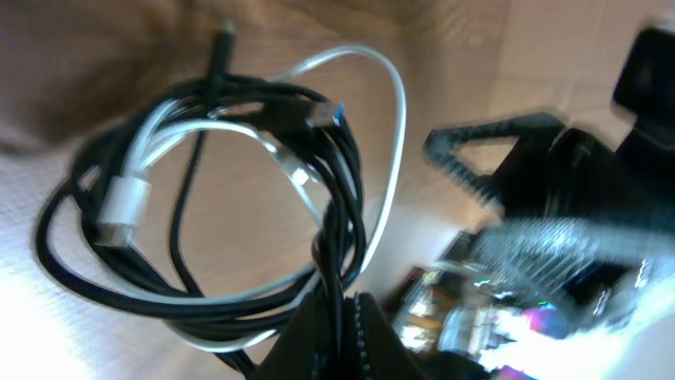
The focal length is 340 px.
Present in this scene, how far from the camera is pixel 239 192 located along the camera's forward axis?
0.759 ft

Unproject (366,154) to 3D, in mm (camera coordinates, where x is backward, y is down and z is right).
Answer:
(-368, -38, 28)

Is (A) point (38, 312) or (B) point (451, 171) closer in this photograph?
(A) point (38, 312)

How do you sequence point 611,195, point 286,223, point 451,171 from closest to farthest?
point 611,195 < point 451,171 < point 286,223

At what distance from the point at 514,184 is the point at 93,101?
22.5cm

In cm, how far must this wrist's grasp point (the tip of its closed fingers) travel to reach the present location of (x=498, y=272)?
8.5

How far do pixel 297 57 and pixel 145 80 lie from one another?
0.111 m

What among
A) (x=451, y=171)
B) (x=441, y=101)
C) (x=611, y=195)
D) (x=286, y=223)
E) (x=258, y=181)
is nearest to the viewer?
(x=611, y=195)

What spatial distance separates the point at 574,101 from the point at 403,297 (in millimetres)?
554

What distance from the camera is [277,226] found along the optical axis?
0.275 meters

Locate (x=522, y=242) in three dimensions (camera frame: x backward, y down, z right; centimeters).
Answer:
(-13.7, 2.1, 7.4)

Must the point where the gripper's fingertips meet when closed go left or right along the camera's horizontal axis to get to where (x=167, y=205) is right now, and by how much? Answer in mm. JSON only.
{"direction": "left", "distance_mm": 95}

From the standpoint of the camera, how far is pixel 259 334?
114mm

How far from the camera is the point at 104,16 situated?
0.142 m

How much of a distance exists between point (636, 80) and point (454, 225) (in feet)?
2.342

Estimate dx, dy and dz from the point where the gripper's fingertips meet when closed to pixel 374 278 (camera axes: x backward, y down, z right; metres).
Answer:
(-0.387, 0.090, 0.050)

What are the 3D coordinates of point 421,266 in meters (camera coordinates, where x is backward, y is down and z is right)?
(-0.683, 0.152, 0.162)

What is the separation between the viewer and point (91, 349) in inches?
6.84

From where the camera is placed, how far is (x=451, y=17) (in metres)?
0.473

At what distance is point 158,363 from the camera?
0.693 ft

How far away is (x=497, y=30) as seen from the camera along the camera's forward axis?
2.296 feet

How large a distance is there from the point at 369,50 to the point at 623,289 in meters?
0.256

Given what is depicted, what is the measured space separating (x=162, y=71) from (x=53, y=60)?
1.74 inches

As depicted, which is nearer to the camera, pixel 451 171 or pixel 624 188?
pixel 624 188

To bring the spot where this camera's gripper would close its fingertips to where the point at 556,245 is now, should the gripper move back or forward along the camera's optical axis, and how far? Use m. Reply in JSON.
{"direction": "forward", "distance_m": 0.041}

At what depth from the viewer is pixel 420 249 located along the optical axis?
643mm

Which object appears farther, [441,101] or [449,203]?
[449,203]
